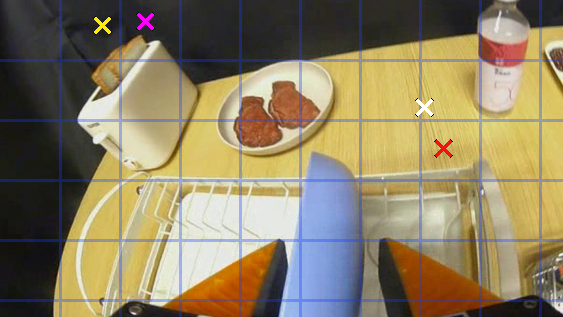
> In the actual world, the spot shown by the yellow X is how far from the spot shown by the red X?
Approx. 34.2 inches.
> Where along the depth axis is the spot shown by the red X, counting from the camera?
Approx. 12.6 inches.
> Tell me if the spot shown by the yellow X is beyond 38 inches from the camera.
No.
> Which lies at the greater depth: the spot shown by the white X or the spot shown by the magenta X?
The spot shown by the magenta X.
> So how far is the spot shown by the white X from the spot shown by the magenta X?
Approx. 26.2 inches.
